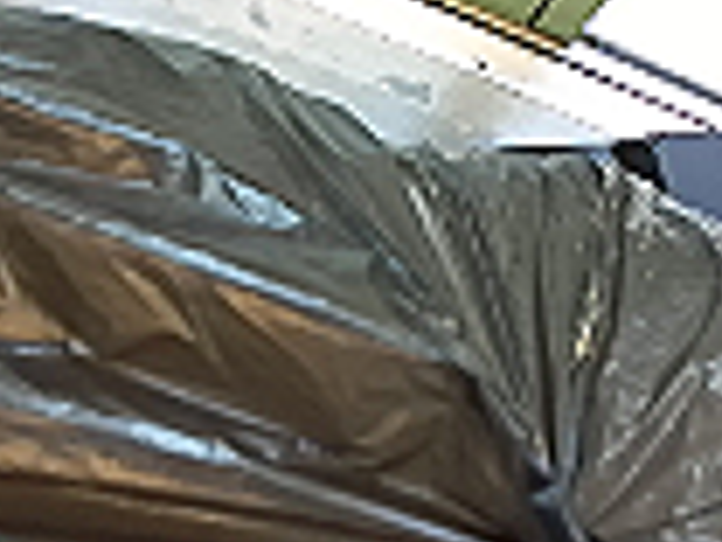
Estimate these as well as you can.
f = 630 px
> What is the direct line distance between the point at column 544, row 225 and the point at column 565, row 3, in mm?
716 mm
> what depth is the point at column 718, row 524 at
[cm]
11.4 cm
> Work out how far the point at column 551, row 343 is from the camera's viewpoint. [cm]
13.0 cm
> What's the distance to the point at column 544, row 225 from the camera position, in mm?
150 mm
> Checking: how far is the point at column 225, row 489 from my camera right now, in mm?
128 mm
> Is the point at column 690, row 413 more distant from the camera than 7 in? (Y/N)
N
